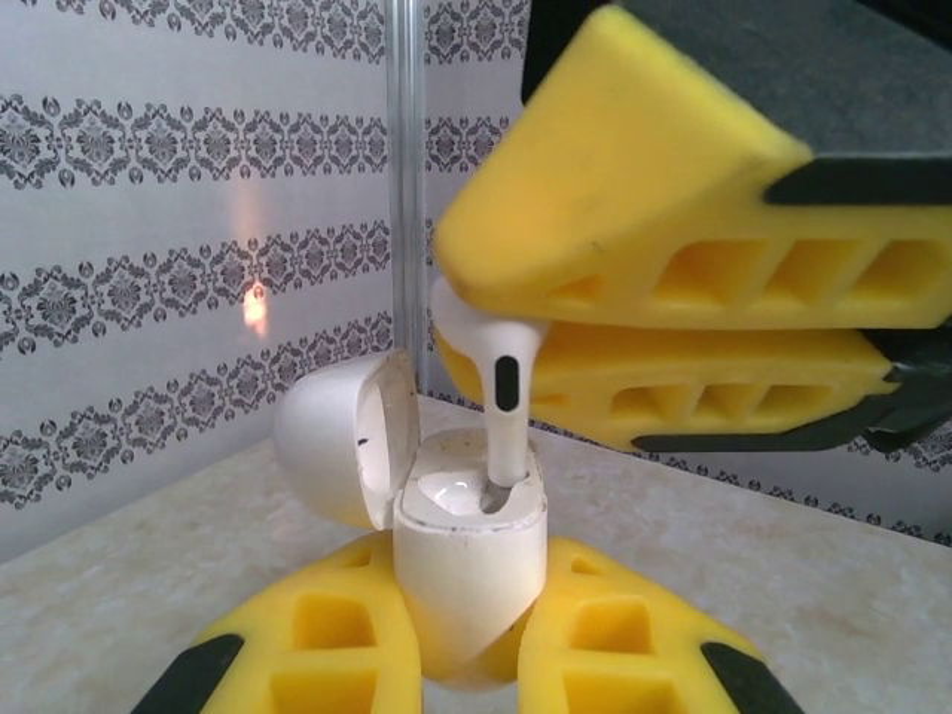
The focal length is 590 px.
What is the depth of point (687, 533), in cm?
54.4
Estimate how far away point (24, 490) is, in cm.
50.9
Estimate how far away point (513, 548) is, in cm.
6.8
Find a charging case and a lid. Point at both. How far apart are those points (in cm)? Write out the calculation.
Charging case: pixel (466, 545), depth ≈ 6.7 cm
Lid: pixel (345, 442), depth ≈ 6.9 cm
Offset across the image ≈ 1.8 cm
Depth offset = 6.9 − 6.7 = 0.2 cm
Distance = √(offset across the image² + depth offset²) = √(1.8² + 0.2²) = 1.8 cm
